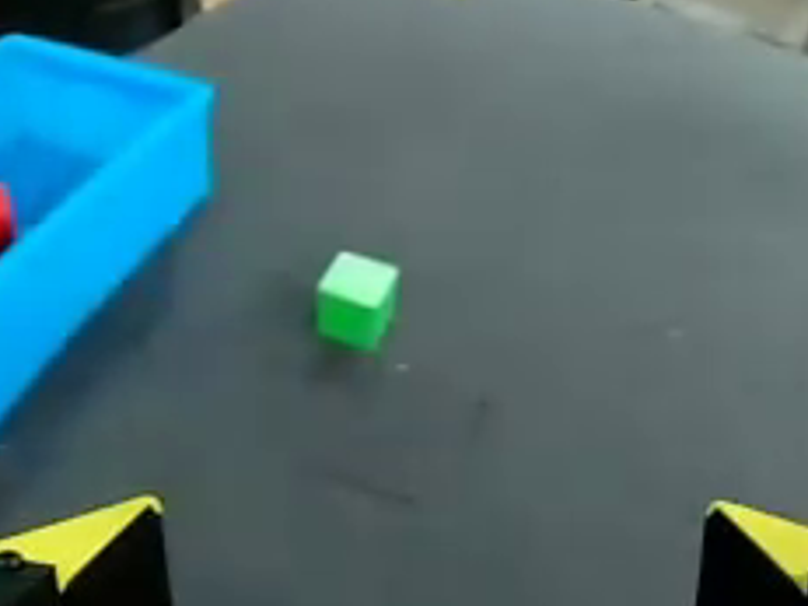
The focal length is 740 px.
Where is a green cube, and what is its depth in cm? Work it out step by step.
Location: (358, 285)
Endpoints: (341, 345), (369, 262)
Span in pixels = √((369 - 341)² + (345 - 262)²) = 88 px
Real span ≈ 4.2 cm
Distance = focal length × real span / span in pixels = 740 × 4.2 / 88 = 35.3 cm
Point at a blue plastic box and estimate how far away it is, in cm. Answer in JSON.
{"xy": [96, 138], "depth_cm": 42.2}
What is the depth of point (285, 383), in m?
0.327
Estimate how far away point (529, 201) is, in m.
0.466
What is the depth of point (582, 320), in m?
0.387
